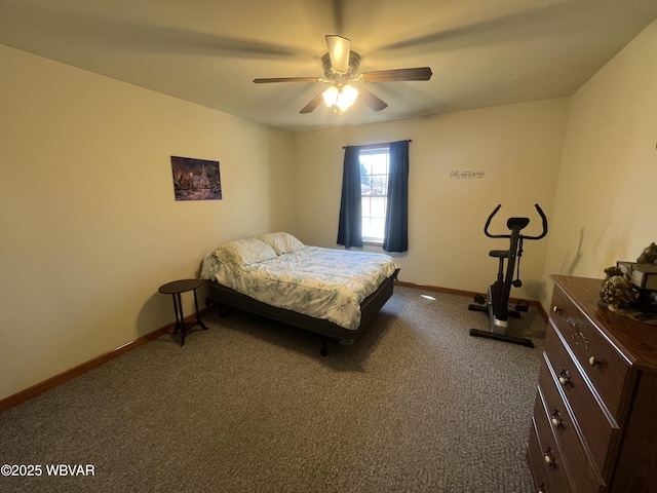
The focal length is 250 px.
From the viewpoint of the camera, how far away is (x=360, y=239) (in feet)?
14.0

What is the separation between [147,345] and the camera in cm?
257

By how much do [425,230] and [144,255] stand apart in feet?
11.6

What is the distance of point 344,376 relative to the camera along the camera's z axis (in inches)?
83.0

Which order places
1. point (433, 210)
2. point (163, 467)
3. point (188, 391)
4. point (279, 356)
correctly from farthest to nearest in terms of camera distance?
point (433, 210) → point (279, 356) → point (188, 391) → point (163, 467)

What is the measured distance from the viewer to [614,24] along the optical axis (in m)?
1.60

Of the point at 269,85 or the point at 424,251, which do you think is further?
the point at 424,251

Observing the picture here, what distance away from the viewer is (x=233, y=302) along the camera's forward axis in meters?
2.90

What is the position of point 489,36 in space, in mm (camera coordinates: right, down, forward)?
(1083, -1415, 1716)

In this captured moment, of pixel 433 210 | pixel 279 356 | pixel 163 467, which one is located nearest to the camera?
pixel 163 467

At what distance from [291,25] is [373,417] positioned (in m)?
2.60

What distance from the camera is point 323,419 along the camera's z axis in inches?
66.9

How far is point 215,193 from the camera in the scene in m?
3.23

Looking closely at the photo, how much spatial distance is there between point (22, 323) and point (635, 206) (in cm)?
439

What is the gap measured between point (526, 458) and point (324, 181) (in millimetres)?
3949

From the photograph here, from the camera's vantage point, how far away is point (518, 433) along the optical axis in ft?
5.16

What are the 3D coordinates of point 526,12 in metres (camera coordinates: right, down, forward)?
(1.16, -1.37, 1.50)

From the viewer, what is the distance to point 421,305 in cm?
339

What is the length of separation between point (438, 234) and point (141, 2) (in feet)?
12.1

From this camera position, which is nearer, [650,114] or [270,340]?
[650,114]

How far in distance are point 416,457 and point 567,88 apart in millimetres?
3621

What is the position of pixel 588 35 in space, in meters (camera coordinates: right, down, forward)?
(1.76, -1.43, 1.72)

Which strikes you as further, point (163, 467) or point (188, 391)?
point (188, 391)
